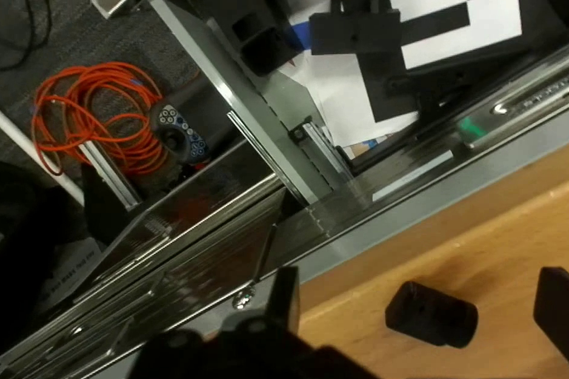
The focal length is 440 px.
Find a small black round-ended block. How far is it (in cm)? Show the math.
Location: (431, 315)
Endpoints: (390, 301), (475, 332)
Size in the image = √((475 - 390)² + (332 - 301)²) = 90 px
True size ≈ 4.7 cm
Depth = focal length · true size / size in the image = 440 · 4.7 / 90 = 23.0 cm
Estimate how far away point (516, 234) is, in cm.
23.0
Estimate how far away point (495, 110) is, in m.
0.323
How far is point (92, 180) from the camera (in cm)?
124.9
